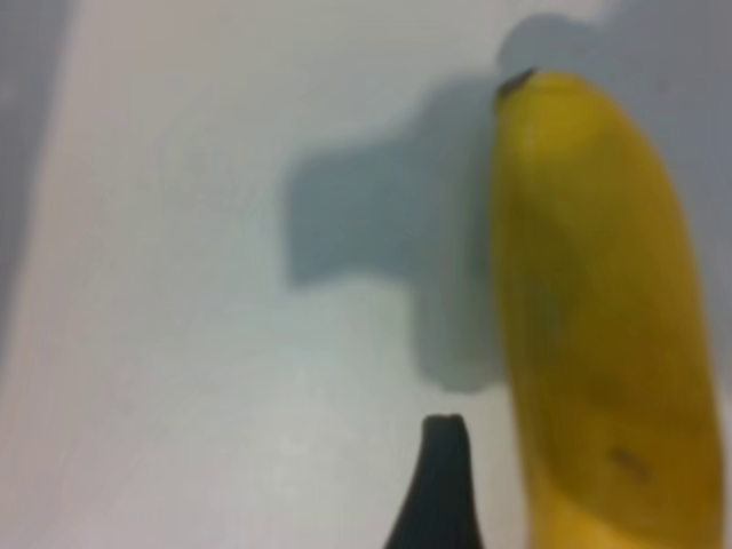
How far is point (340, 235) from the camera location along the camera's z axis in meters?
0.139

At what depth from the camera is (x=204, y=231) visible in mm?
138

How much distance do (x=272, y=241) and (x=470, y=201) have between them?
0.048 m

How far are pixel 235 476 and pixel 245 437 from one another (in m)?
0.010

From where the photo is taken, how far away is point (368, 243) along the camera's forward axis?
0.456 feet

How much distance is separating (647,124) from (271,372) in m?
0.105

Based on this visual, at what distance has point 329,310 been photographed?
141 millimetres

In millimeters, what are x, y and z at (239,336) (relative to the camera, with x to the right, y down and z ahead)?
(-31, 18, 141)

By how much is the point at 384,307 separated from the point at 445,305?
0.048 ft

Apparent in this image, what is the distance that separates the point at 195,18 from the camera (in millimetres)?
130

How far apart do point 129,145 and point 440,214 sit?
2.89 inches

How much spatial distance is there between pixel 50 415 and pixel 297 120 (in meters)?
0.092

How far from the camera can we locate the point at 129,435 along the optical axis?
144 millimetres

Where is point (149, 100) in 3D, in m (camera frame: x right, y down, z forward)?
(-0.050, -0.037, 0.134)

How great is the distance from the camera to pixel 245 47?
0.429ft

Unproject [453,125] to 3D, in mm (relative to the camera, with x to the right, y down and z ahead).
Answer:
(19, -32, 136)

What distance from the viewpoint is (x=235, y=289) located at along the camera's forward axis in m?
0.140

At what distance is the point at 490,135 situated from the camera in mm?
136
